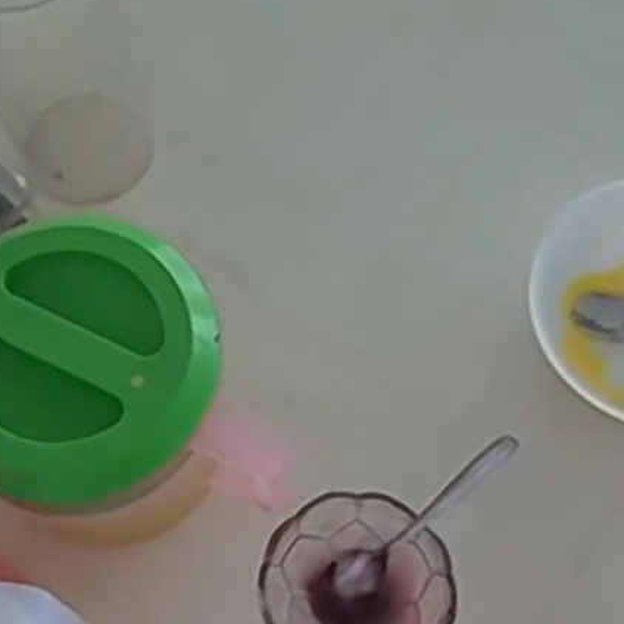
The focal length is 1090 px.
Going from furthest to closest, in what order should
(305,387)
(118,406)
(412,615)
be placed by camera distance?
(305,387) > (412,615) > (118,406)

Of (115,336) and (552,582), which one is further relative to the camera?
(552,582)

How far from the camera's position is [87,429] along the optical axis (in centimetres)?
47.1

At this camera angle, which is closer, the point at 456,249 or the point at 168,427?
the point at 168,427

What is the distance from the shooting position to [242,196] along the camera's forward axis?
2.223 feet

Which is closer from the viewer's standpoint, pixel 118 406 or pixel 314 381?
pixel 118 406

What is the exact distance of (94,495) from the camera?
1.561 ft

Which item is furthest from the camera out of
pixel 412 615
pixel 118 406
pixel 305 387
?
pixel 305 387

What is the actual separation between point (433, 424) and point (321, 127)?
0.201 m

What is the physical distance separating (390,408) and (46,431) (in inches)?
9.33

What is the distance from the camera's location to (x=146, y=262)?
50.1cm

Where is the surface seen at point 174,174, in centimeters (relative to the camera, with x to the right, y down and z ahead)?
(-8.6, -8.5, 67.1)

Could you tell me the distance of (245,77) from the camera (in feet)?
2.303

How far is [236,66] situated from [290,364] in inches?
7.92

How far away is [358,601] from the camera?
0.580 metres

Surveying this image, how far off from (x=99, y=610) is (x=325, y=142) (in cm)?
31.7

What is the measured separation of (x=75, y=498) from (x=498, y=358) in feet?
0.909

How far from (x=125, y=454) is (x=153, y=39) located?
33.4cm

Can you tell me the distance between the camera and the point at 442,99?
2.305ft

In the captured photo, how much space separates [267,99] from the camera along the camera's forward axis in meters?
0.698

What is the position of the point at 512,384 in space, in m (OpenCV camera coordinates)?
(0.115, 0.042, 0.639)

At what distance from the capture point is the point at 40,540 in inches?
22.20

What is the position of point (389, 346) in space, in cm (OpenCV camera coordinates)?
(4.6, 2.1, 65.7)
